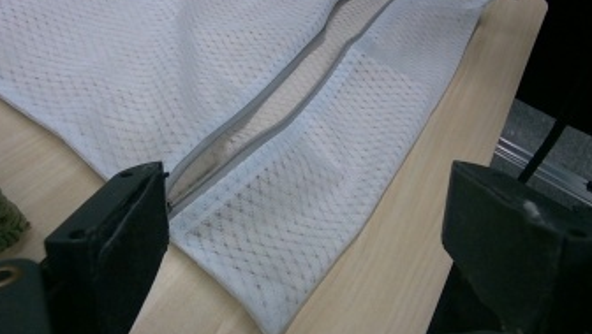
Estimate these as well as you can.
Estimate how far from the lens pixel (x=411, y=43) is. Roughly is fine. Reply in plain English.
Pixel (x=411, y=43) is at a depth of 341 mm.
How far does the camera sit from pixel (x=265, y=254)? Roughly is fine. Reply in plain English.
The z-distance from the camera to pixel (x=265, y=254) is 193 mm.
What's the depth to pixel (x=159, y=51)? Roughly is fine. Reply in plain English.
Measured from the camera, pixel (x=159, y=51) is 258 mm away.
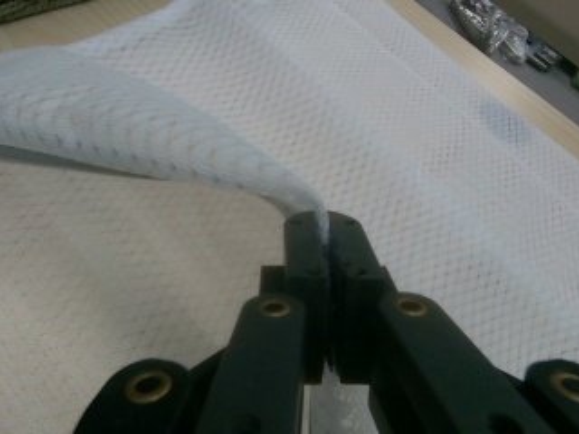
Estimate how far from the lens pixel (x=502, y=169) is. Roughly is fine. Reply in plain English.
Pixel (x=502, y=169) is at a depth of 303 mm.
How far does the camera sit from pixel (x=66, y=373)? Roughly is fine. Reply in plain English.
The z-distance from the camera to pixel (x=66, y=373) is 148 mm.
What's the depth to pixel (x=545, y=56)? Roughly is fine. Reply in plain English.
Measured from the camera, pixel (x=545, y=56) is 2018 mm away.
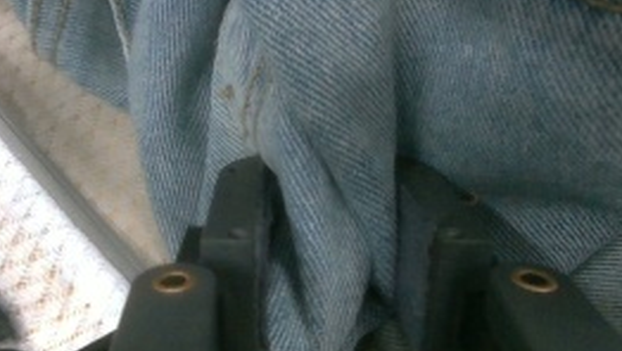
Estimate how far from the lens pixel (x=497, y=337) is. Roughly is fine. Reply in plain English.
Pixel (x=497, y=337) is at a depth of 67 mm.
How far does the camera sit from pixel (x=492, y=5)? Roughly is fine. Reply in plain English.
The z-distance from the camera to pixel (x=492, y=5) is 94 mm.
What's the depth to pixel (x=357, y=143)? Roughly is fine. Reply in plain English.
Measured from the camera, pixel (x=357, y=143) is 83 mm away.
